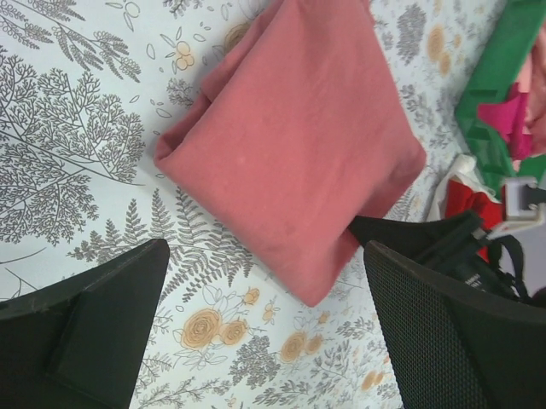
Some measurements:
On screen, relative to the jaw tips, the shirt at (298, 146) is higher.
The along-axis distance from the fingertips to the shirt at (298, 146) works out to 12.6 centimetres.
